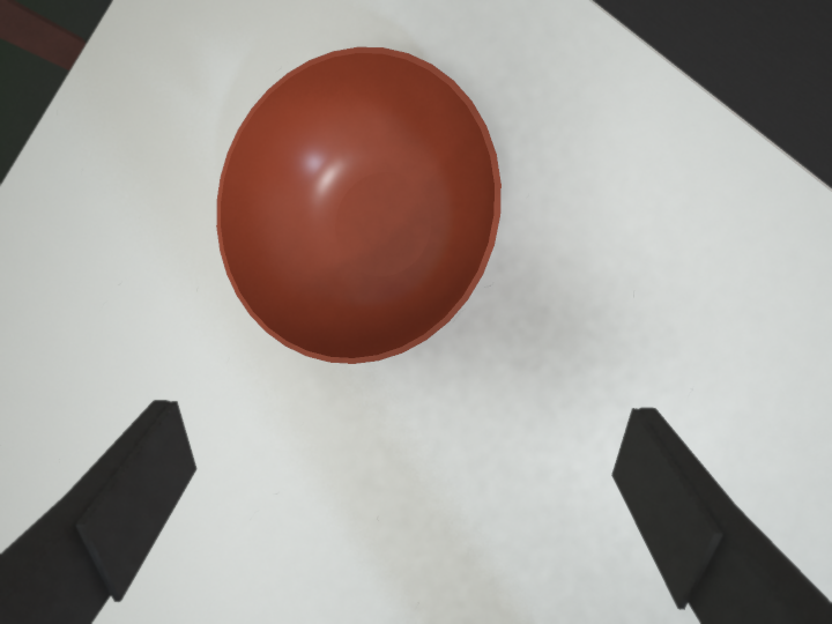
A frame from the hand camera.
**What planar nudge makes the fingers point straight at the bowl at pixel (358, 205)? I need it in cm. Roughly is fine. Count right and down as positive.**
[-3, -1]

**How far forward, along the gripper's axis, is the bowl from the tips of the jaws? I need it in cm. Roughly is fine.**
19

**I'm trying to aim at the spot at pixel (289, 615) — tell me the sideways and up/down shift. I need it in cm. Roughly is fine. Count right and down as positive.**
[-8, 25]

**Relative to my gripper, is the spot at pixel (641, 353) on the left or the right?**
right

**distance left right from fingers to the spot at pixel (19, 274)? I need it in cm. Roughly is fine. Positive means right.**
-34

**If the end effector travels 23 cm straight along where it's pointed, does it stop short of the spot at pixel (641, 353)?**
no

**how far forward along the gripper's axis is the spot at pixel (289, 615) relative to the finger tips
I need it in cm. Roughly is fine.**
9

